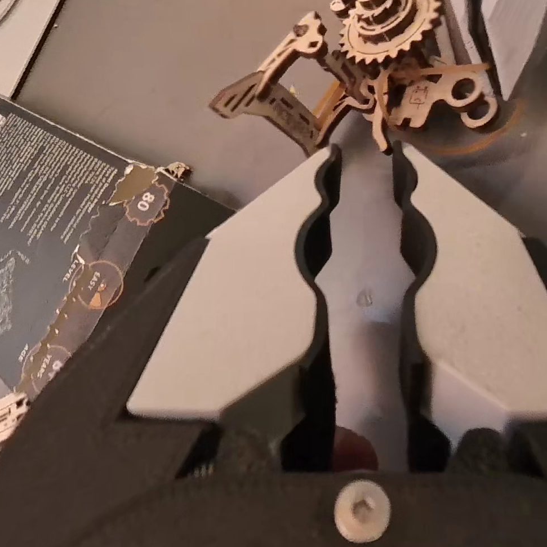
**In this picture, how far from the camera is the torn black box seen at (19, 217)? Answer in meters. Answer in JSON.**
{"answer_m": 0.222}

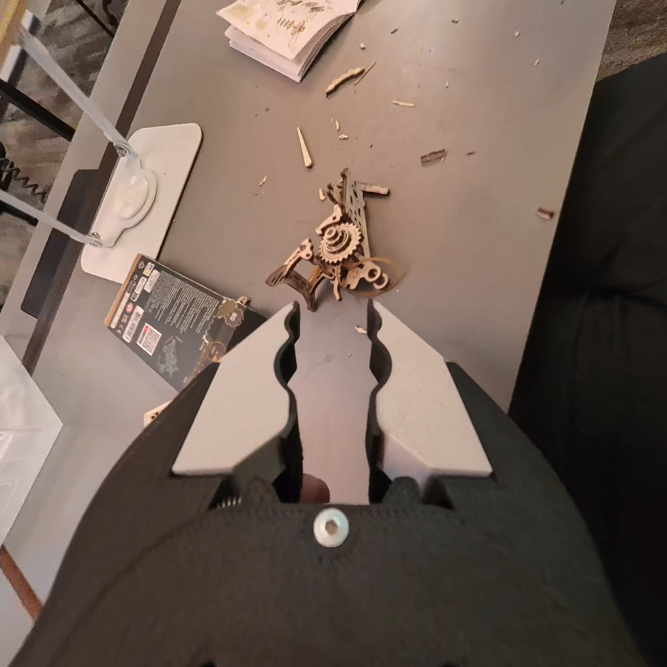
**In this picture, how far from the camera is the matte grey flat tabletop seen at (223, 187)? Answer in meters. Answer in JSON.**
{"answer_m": 0.322}

